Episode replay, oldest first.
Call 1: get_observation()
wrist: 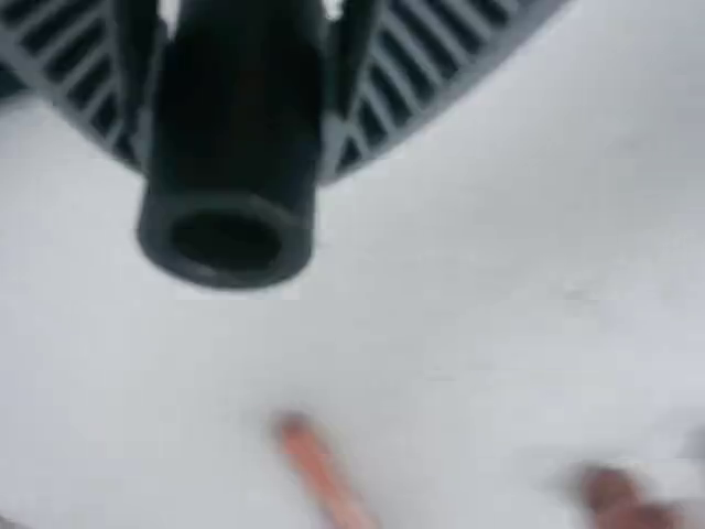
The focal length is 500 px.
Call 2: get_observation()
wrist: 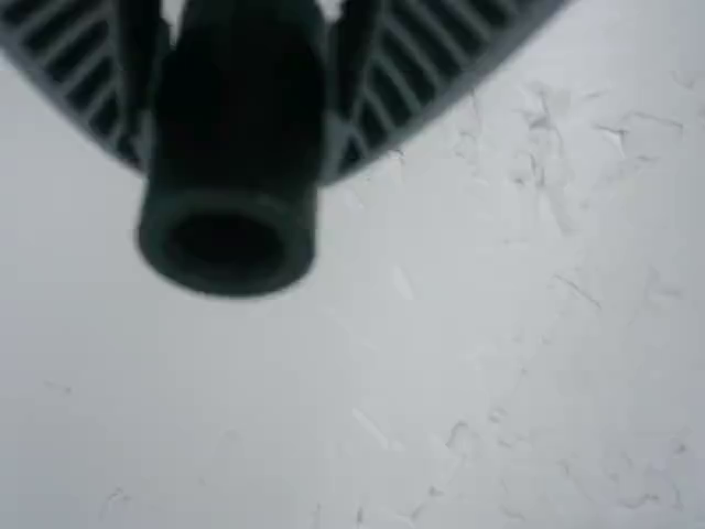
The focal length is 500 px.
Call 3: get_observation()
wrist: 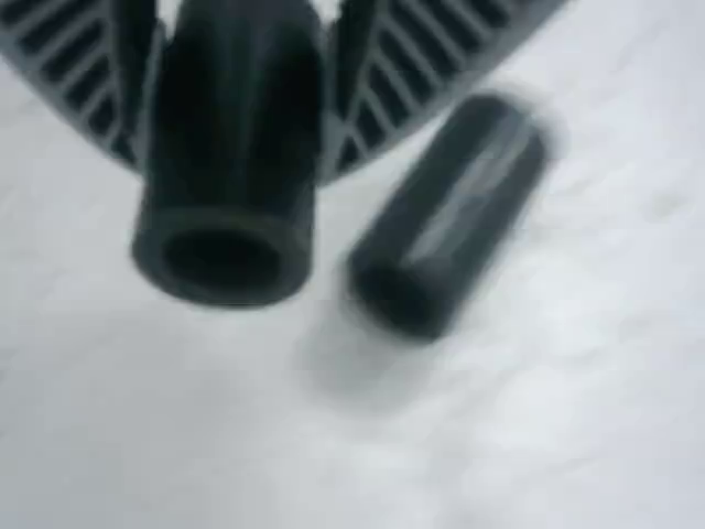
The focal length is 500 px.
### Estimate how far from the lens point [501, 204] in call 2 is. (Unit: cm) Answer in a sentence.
The distance between the camera and point [501, 204] in call 2 comes out to 23.9 centimetres.

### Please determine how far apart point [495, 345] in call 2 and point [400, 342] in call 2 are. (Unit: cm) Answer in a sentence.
Measured in 3D, the distance from point [495, 345] in call 2 to point [400, 342] in call 2 is 4.5 centimetres.

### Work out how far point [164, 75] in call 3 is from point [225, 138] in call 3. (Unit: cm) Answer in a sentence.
The 3D distance between point [164, 75] in call 3 and point [225, 138] in call 3 comes to 1.8 centimetres.

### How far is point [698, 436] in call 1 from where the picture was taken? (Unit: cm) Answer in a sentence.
Relative to the camera, point [698, 436] in call 1 sits at a depth of 20.7 centimetres.

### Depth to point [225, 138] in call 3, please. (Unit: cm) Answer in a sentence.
Point [225, 138] in call 3 is at a depth of 7.5 centimetres.

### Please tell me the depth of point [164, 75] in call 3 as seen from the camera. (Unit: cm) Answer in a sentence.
The z-distance from the camera to point [164, 75] in call 3 is 8.2 centimetres.

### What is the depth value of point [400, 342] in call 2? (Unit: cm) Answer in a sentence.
The camera is separated from point [400, 342] in call 2 by 23.6 centimetres.

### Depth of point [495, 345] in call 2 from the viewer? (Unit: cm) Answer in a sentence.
The range from the camera to point [495, 345] in call 2 is 23.6 centimetres.

